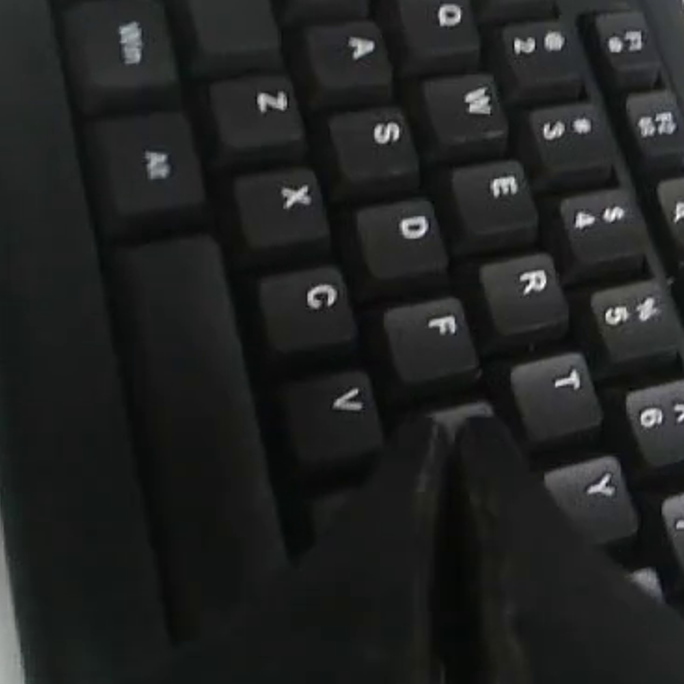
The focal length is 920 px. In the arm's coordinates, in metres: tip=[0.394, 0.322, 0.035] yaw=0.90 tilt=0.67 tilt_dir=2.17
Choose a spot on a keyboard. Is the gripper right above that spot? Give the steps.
Keyboard: at (347, 153)
Spot straight below the gripper: (404, 533)
Gap right in the image ≈ -0.011 m
Gap up in the image ≈ 0.065 m
Image right, in the arm's axes = (cos(yaw), sin(yaw)) = (cos(0.90), sin(0.90)) = (0.622, 0.783)
Image up, in the arm's axes = (-sin(yaw), cos(yaw)) = (-0.783, 0.622)
Move = gap right × image right + gap up × image up = -0.011 × (0.622, 0.783) + 0.065 × (-0.783, 0.622) = (-0.058, 0.032) m
New position = tip + move = (0.394, 0.322) + (-0.058, 0.032) = (0.336, 0.354) m
Distance to move = √((-0.058)² + 0.032²) = 0.066 m
Lined up (within 0.02 m)? 0.066 ≥ 0.02, so no
